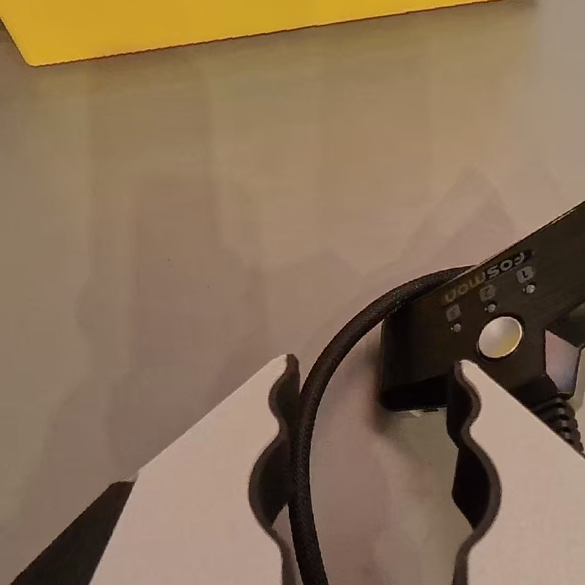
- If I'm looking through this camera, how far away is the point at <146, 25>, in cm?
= 31.0
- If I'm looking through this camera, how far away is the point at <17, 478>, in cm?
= 20.2
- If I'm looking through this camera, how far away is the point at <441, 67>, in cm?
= 32.0
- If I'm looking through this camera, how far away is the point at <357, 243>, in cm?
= 25.7
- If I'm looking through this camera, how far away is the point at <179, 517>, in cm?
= 8.5
